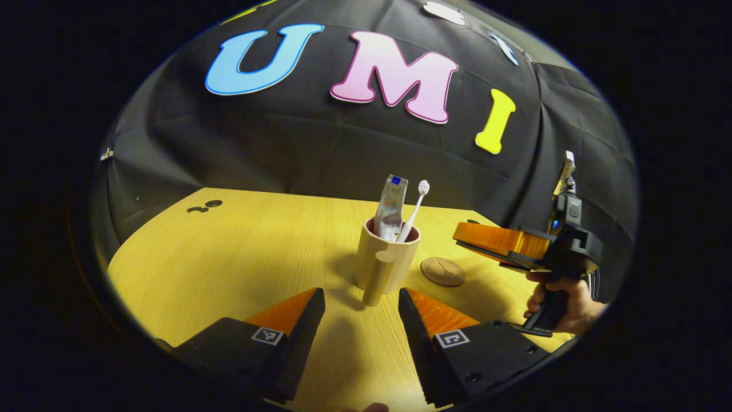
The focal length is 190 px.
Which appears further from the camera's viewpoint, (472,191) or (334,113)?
(472,191)

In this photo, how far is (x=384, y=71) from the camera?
0.348 meters

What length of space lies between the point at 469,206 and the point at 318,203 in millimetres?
580

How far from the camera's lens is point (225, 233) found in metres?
0.286

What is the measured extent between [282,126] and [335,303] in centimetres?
47.0

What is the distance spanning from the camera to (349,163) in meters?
0.503

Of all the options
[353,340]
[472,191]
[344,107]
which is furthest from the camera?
[472,191]

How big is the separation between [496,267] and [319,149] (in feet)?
1.837

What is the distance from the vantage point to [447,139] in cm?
48.6

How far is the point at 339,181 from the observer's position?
21.13 inches

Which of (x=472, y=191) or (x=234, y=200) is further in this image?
(x=472, y=191)

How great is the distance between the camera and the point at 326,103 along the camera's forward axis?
15.11 inches

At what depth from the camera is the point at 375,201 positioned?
60.0 cm

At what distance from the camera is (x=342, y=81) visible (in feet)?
1.157

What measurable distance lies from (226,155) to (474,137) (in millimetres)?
797

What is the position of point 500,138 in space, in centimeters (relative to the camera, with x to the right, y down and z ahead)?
(51.9, -30.9, 50.8)

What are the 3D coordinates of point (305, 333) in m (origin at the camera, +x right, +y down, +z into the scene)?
(-0.036, 0.085, 0.082)

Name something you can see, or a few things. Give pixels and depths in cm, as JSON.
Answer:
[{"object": "toothpaste", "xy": [392, 207], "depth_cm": 22.4}, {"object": "coaster", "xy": [442, 271], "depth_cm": 29.8}, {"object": "cup", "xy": [391, 247], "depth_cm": 20.0}]
